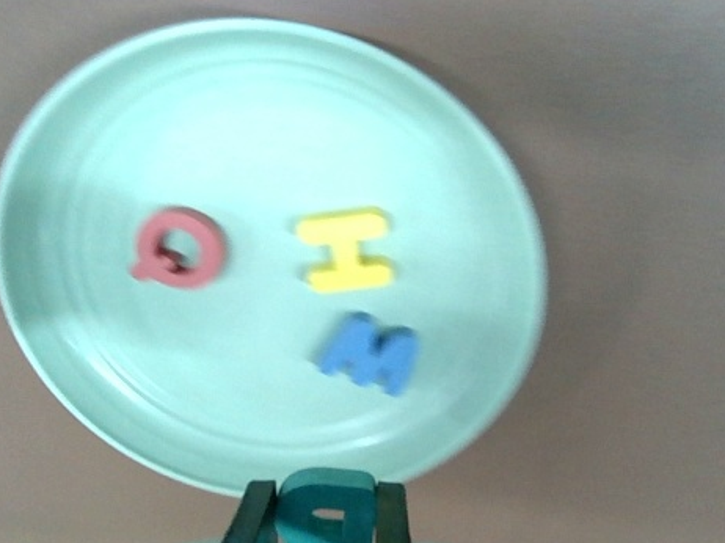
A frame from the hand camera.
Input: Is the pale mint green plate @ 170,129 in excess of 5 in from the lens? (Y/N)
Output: Y
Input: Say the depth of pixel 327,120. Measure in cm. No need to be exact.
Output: Around 21 cm
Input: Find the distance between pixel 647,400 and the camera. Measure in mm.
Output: Around 277 mm
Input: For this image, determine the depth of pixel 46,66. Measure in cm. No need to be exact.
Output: Around 21 cm
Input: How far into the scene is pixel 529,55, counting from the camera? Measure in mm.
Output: Around 209 mm
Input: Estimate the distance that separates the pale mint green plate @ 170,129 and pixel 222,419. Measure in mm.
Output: Around 132 mm
